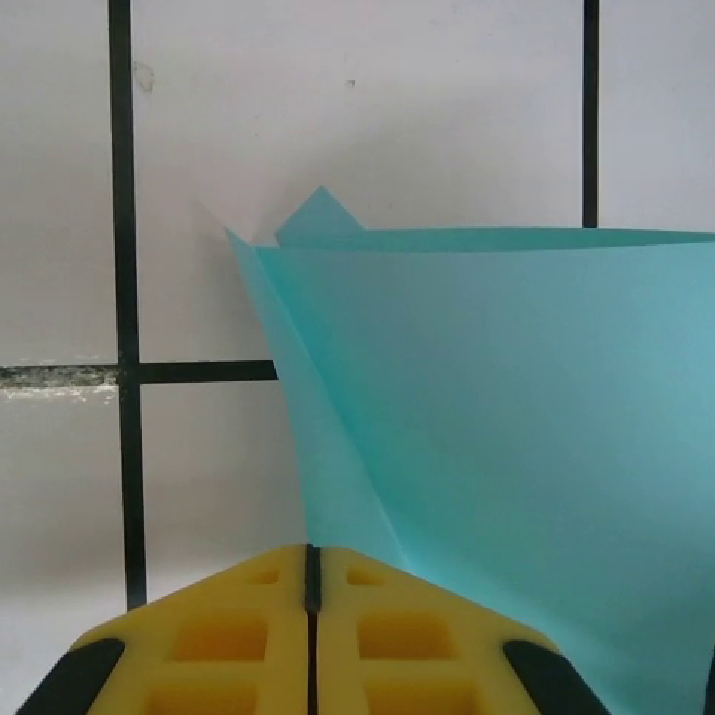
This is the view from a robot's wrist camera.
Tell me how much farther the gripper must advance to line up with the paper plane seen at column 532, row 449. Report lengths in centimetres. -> 3.0
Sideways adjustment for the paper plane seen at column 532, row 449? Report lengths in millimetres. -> right: 44
